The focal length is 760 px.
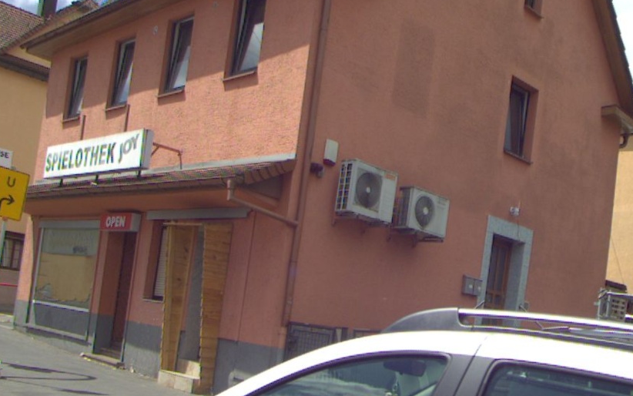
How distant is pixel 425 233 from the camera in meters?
11.7

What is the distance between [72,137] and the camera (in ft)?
56.9

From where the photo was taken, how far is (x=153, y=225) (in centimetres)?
1386

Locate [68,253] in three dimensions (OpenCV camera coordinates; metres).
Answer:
(-5.11, 1.17, 16.56)

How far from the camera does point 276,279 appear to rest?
10.8m

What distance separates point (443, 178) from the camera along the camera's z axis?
12841 millimetres

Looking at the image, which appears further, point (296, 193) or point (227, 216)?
point (227, 216)

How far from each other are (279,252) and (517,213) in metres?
5.28

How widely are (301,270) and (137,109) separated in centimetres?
574

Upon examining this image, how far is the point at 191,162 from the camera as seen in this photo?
521 inches

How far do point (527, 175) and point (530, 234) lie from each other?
3.56 ft

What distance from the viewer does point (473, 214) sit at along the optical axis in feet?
43.7

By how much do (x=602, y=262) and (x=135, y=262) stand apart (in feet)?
32.1

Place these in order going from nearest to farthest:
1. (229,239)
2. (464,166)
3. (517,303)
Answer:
(229,239) → (464,166) → (517,303)

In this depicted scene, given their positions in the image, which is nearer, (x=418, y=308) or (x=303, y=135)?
(x=303, y=135)

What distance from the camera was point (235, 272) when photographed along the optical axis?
1155 cm

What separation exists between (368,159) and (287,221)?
73.5 inches

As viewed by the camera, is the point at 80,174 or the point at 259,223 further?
the point at 80,174

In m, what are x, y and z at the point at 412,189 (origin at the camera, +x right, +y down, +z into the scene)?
(1.48, -0.12, 11.65)

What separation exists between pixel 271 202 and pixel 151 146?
113 inches

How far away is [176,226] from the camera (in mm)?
12524

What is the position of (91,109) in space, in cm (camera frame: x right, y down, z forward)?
(-455, -167, 1676)

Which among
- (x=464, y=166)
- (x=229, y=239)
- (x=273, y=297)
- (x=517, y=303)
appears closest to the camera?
(x=273, y=297)
